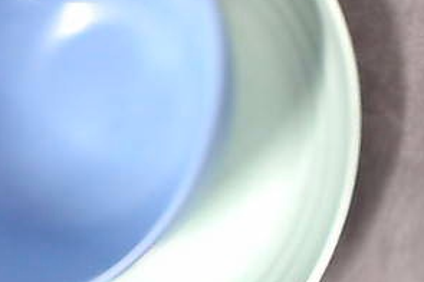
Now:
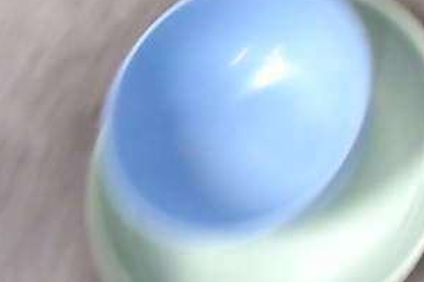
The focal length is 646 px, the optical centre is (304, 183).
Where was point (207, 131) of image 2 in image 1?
out of view
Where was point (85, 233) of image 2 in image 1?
out of view
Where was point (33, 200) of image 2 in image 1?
out of view
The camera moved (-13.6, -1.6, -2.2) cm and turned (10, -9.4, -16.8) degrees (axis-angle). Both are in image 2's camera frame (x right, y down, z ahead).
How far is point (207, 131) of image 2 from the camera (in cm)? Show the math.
In image 1: out of view, so can't triangulate
Depth by eye ≈ 34.9 cm
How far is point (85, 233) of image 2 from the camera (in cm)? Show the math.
In image 1: out of view, so can't triangulate
Depth by eye ≈ 37.7 cm
